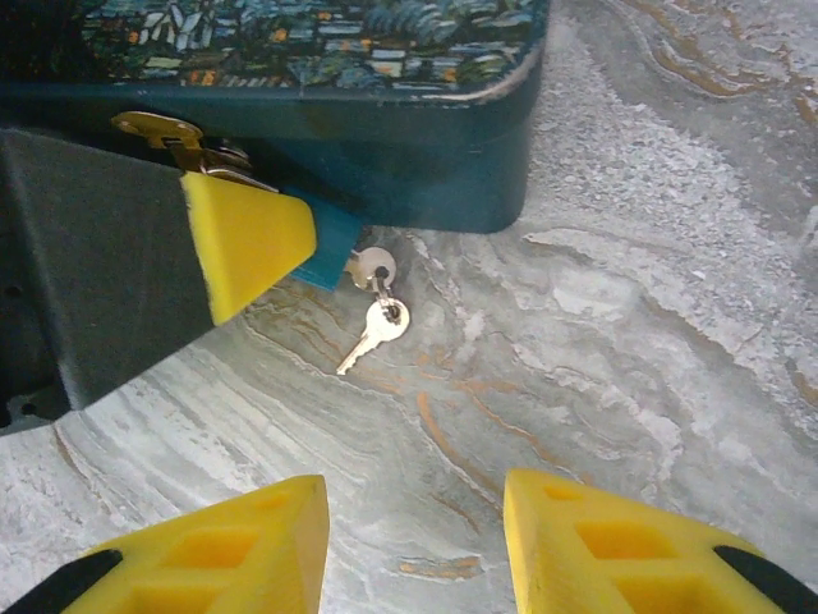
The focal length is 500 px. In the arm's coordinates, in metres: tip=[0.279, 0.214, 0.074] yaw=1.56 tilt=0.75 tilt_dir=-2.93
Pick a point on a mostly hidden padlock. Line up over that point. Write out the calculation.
Mostly hidden padlock: at (228, 160)
Spot straight below the gripper: (455, 477)
Gap right in the image ≈ -0.044 m
Gap up in the image ≈ 0.075 m
Image right, in the arm's axes = (cos(yaw), sin(yaw)) = (cos(1.56), sin(1.56)) = (0.011, 1.000)
Image up, in the arm's axes = (-sin(yaw), cos(yaw)) = (-1.000, 0.011)
Move = gap right × image right + gap up × image up = -0.044 × (0.011, 1.000) + 0.075 × (-1.000, 0.011) = (-0.075, -0.043) m
New position = tip + move = (0.279, 0.214) + (-0.075, -0.043) = (0.204, 0.171) m
Distance to move = √((-0.075)² + (-0.043)²) = 0.086 m
Lined up before the move (within 0.02 m)? 0.086 ≥ 0.02, so no
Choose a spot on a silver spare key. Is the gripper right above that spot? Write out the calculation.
Silver spare key: at (372, 335)
Spot straight below the gripper: (455, 477)
Gap right in the image ≈ -0.025 m
Gap up in the image ≈ 0.044 m
Image right, in the arm's axes = (cos(yaw), sin(yaw)) = (cos(1.56), sin(1.56)) = (0.011, 1.000)
Image up, in the arm's axes = (-sin(yaw), cos(yaw)) = (-1.000, 0.011)
Move = gap right × image right + gap up × image up = -0.025 × (0.011, 1.000) + 0.044 × (-1.000, 0.011) = (-0.044, -0.025) m
New position = tip + move = (0.279, 0.214) + (-0.044, -0.025) = (0.235, 0.189) m
Distance to move = √((-0.044)² + (-0.025)²) = 0.051 m
Lined up (within 0.02 m)? 0.051 ≥ 0.02, so no
